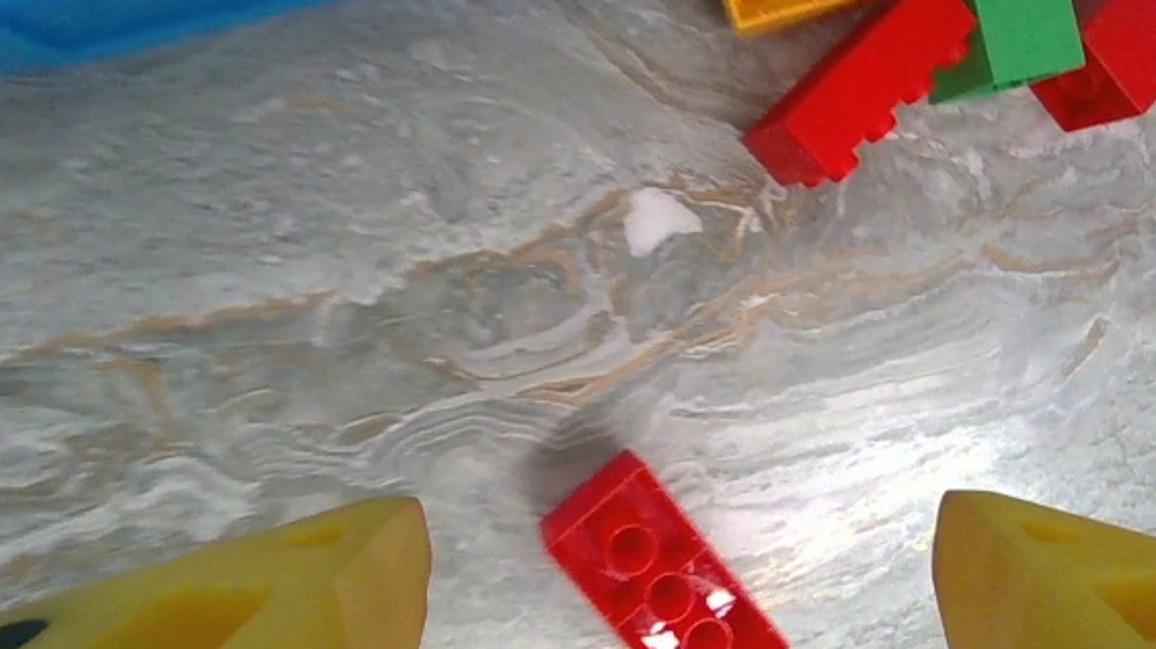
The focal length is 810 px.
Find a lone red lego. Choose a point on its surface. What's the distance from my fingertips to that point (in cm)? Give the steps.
Where the fingertips would meet: pixel (678, 540), depth ≈ 9.3 cm
Lone red lego: pixel (662, 586), depth ≈ 20.2 cm
Ahead = object depth − fingertip depth = 20.2 − 9.3 = 10.9 cm
Right of the fingertips ≈ -0.3 cm
Down from the fingertips ≈ 5.3 cm
Total distance = √(ahead² + right² + down²) = √(10.9² + (-0.3)² + 5.3²) = 12.1 cm
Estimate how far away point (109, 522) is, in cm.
19.0
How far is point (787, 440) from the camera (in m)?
0.23
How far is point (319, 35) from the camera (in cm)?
20.7
